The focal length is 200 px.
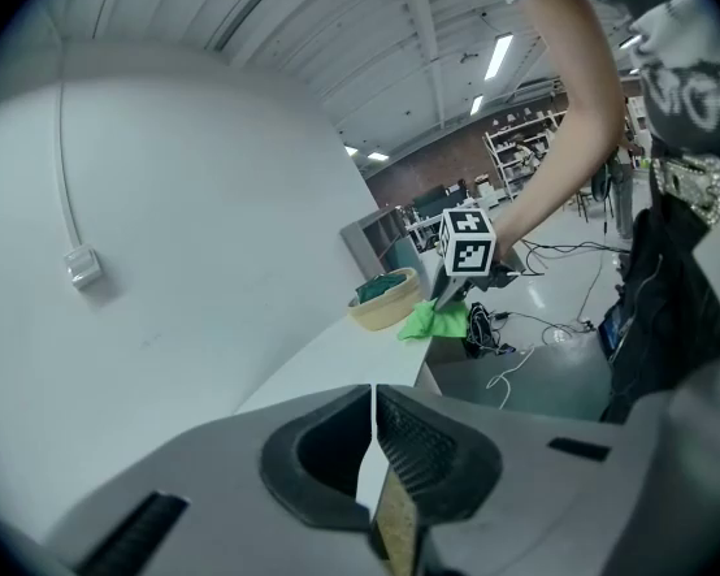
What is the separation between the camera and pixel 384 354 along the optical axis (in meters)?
0.42

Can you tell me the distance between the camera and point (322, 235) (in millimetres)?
1065

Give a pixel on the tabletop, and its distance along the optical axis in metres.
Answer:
(342, 349), 0.534 metres

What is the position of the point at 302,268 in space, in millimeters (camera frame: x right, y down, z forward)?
(-266, -89, 883)

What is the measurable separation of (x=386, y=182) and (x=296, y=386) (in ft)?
17.38

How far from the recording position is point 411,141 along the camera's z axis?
4.31 m

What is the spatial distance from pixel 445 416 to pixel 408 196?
5.36m

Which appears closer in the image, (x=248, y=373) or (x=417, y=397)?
(x=417, y=397)

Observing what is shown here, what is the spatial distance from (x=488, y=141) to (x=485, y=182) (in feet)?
3.60

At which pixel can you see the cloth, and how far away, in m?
(429,323), 0.380 m

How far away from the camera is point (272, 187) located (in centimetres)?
85.4

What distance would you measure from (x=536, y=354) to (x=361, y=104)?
10.849 feet

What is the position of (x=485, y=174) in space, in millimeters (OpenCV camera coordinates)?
(3181, -2911, 4041)

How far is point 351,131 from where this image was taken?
313.4cm

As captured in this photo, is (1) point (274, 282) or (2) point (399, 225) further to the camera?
(2) point (399, 225)

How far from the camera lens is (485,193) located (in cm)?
399.8

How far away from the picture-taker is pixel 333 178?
1330 millimetres

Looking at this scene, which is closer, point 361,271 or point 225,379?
point 225,379

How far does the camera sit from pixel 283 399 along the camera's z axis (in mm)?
445
